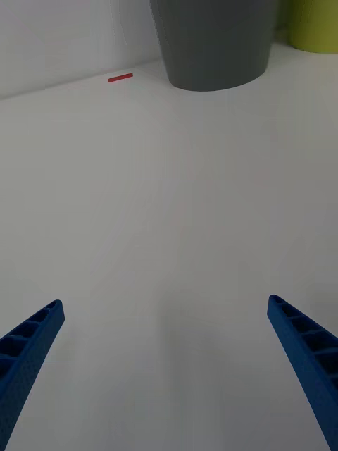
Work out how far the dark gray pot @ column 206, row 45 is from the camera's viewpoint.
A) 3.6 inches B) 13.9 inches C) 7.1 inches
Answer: B
